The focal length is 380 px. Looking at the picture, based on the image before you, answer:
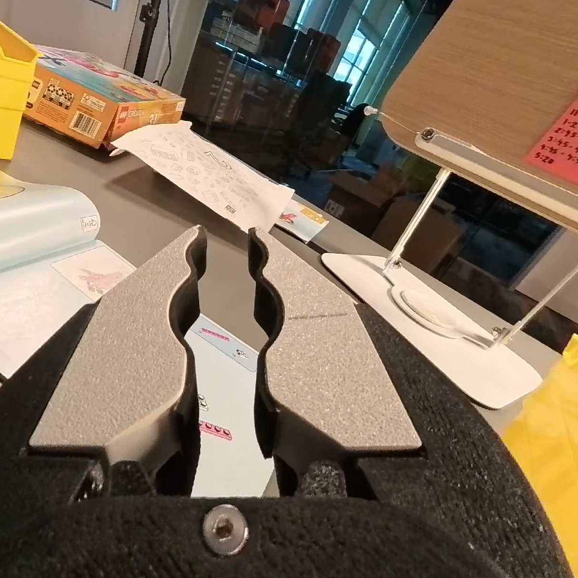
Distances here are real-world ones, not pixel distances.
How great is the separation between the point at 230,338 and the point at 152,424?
0.20 metres

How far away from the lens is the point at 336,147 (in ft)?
14.38

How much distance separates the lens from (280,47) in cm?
396.6

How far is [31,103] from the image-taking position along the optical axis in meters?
0.39

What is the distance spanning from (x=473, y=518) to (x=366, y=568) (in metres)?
0.02

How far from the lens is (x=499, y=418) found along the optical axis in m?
0.35

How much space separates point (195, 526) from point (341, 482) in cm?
2.3

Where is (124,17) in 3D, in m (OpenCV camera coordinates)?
(-1.402, -2.329, 2.928)

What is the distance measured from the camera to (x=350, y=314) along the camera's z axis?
0.10m

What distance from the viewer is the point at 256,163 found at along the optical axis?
3742 millimetres

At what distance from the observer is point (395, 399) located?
0.08 meters

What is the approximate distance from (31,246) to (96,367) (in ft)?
0.66

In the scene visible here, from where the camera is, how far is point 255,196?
47.5cm

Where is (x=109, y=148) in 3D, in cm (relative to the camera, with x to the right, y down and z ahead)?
(-22.2, -17.5, 43.2)

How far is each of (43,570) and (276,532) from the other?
0.03 meters

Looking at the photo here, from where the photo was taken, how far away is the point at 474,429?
0.07 m

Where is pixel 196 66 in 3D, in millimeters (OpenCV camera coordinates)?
(-896, -2142, 3427)
